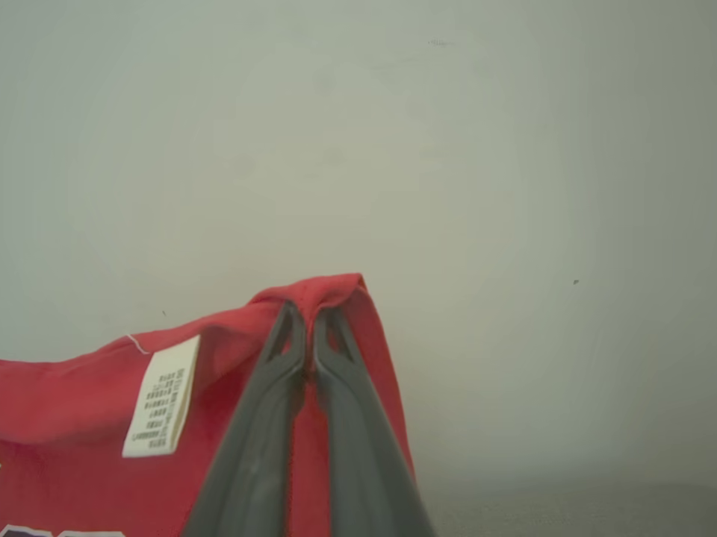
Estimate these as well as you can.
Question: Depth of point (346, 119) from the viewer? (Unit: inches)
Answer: Estimated at 15.9 inches.

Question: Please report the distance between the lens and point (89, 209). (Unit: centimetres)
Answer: Estimated at 48.6 centimetres.

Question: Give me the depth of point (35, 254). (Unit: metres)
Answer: I'd estimate 0.510 metres.

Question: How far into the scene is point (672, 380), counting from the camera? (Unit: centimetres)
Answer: Depth: 49.3 centimetres.

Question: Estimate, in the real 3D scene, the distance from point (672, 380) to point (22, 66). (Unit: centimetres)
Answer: Roughly 92.4 centimetres in a straight line.

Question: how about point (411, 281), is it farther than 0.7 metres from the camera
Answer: Nope

